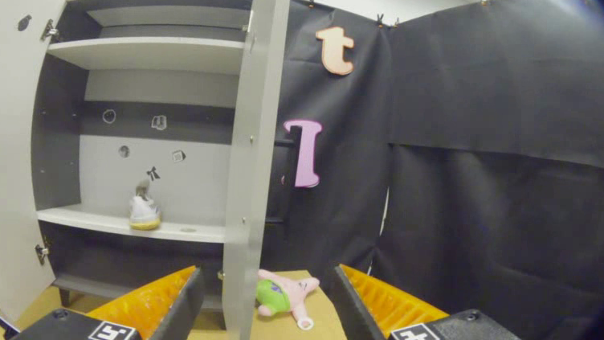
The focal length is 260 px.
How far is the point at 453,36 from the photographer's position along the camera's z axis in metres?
0.809

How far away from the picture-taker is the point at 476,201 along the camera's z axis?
0.788 m

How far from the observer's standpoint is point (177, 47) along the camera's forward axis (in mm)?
440

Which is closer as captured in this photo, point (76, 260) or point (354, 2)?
point (76, 260)

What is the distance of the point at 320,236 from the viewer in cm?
117.5

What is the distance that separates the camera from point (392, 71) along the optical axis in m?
1.161

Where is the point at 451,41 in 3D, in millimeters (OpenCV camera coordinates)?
(658, -603, 823)

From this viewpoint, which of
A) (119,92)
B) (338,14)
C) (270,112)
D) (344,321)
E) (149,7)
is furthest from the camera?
(338,14)

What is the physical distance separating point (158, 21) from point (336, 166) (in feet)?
3.142

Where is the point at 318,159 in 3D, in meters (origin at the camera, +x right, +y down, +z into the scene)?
(0.074, -0.052, 1.132)

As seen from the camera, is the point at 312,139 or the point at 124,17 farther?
the point at 312,139

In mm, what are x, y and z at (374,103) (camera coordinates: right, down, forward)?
(356, -358, 1168)

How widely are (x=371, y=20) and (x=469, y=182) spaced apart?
1.019 meters

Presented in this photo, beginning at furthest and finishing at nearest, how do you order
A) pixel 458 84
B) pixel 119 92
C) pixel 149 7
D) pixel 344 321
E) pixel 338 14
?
pixel 338 14
pixel 458 84
pixel 119 92
pixel 149 7
pixel 344 321

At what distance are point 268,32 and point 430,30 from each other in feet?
3.588

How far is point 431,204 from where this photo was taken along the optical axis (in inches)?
38.49

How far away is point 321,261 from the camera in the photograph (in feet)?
3.924

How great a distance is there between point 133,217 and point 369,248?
1142 mm

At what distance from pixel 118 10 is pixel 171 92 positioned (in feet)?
1.103

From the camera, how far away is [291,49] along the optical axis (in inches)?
40.94

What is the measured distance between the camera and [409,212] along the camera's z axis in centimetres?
108.5

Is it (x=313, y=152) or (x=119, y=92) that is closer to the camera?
(x=119, y=92)

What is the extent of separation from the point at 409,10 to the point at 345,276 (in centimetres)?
173.4
